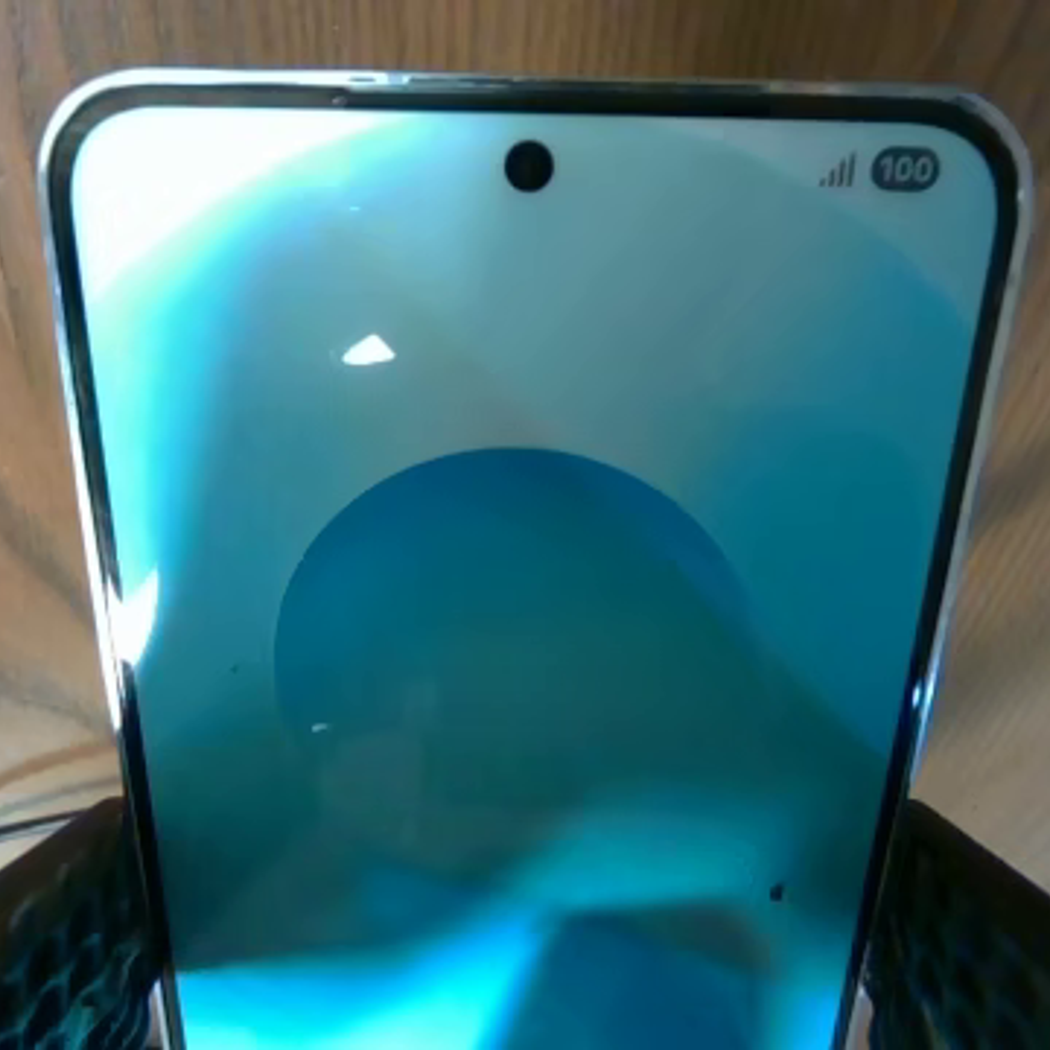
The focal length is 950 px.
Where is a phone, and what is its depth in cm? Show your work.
Location: (532, 348)
Endpoints: (91, 561), (955, 561)
Size in pixels = 955 - 91 = 864 px
Real size ≈ 7.1 cm
Distance = focal length * real size / size in pixels = 950 * 7.1 / 864 = 7.8 cm
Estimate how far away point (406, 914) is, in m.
0.092
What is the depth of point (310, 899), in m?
0.091
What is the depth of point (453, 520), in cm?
7.7
